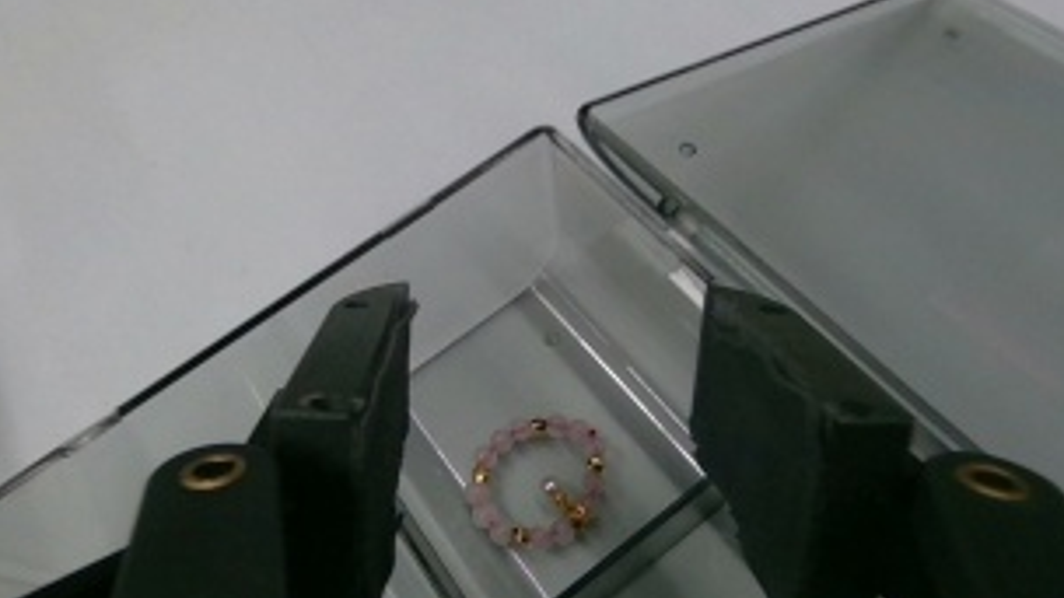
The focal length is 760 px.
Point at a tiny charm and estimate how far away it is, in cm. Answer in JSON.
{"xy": [554, 428], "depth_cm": 15.4}
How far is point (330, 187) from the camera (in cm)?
20.1
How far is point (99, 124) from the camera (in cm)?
23.0
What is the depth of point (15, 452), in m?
0.18
